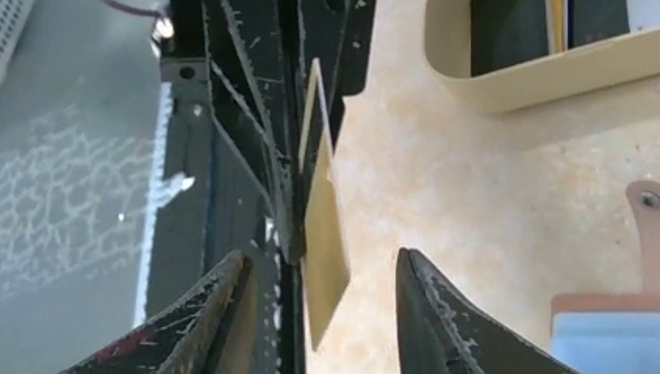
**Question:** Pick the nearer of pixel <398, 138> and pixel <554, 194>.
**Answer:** pixel <554, 194>

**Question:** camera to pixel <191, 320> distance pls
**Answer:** 4.0 inches

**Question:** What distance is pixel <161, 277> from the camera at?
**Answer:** 19.4 inches

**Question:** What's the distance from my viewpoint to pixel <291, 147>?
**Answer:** 8.1 inches

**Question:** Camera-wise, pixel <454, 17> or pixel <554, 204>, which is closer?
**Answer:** pixel <554, 204>

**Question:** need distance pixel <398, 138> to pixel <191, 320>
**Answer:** 13.6 inches

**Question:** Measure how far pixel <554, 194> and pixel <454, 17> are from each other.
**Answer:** 5.5 inches

